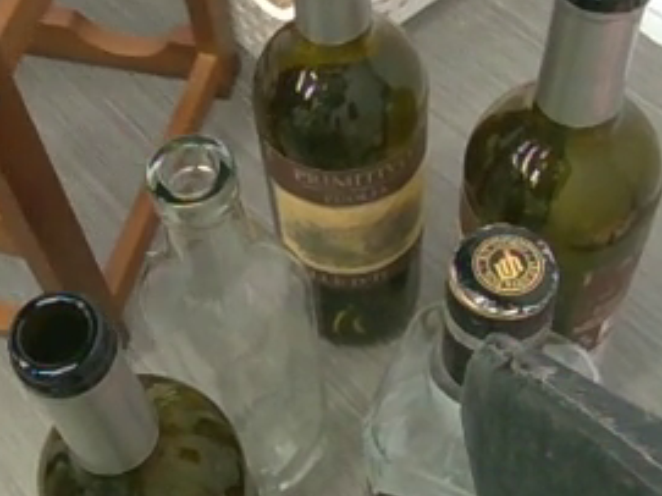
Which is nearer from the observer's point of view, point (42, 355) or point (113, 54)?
point (42, 355)

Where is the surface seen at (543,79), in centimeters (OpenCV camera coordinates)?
(7.1, -5.8, 37.8)

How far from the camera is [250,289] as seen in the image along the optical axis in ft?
1.261

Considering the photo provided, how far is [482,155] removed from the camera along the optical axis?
422 mm

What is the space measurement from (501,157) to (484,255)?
0.126 metres

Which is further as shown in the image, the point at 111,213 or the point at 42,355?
the point at 111,213

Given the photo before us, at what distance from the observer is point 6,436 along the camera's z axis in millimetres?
569

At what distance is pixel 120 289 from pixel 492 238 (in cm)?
31.4

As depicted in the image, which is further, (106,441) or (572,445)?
(106,441)

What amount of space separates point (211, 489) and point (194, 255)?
79 millimetres

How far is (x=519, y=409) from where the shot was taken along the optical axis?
5.16 inches

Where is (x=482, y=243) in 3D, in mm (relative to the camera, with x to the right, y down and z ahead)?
(40, -1, 296)

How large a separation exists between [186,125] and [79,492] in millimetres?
350

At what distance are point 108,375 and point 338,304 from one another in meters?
0.276

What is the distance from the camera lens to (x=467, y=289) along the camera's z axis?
290 millimetres

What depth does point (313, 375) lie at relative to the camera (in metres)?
0.462

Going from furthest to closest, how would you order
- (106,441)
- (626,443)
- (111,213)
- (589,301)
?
(111,213)
(589,301)
(106,441)
(626,443)

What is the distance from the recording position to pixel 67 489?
345mm

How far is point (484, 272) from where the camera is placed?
0.291 metres

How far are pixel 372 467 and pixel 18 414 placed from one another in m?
0.271

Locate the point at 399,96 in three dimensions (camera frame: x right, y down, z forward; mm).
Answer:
(26, -61, 435)

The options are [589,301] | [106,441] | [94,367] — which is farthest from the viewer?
[589,301]

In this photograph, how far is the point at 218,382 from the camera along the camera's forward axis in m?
0.421
